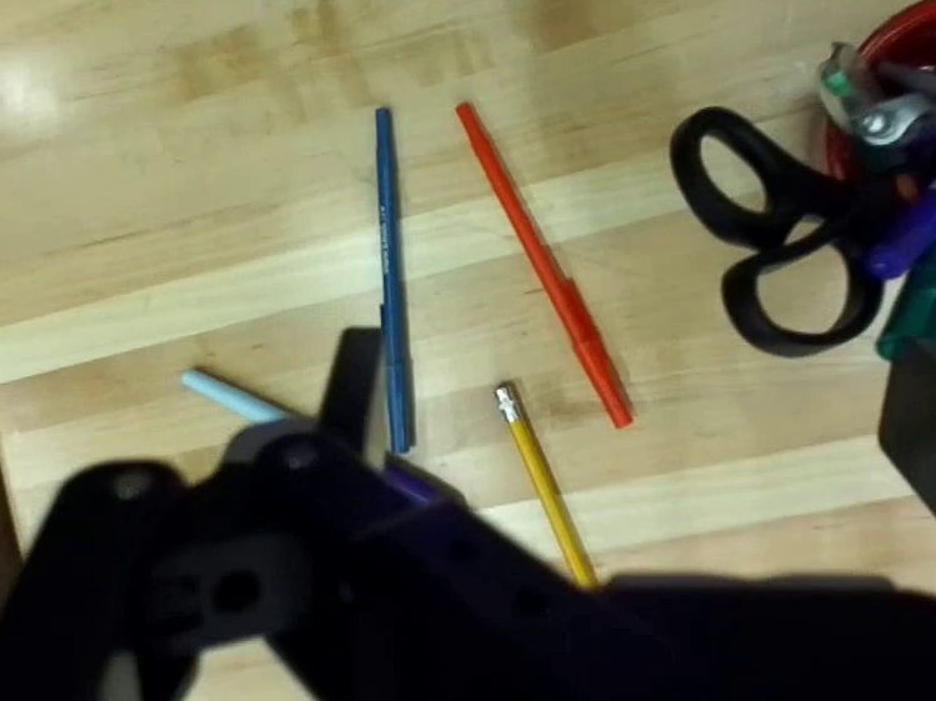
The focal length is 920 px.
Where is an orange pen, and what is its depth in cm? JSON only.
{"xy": [556, 285], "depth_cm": 39.0}
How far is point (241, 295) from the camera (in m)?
0.425
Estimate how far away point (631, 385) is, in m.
0.389
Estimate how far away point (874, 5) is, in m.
0.362
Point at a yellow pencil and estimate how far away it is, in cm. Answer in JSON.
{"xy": [506, 397], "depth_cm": 39.5}
